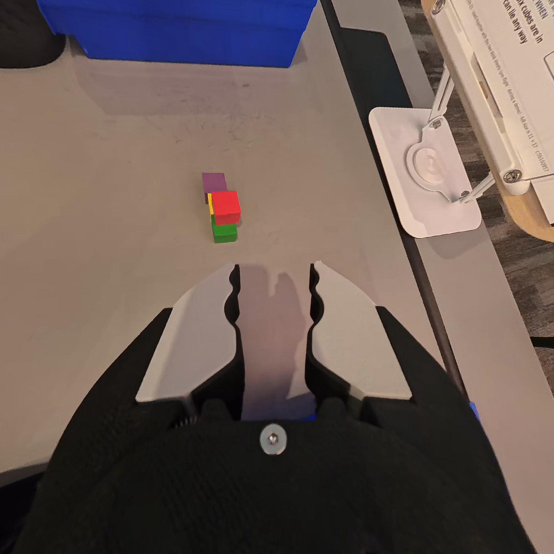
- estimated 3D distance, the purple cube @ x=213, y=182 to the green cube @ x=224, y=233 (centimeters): 6.2
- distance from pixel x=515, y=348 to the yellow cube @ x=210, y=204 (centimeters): 48.7
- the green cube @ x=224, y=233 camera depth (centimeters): 25.3
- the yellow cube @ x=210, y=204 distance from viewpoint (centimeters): 25.3
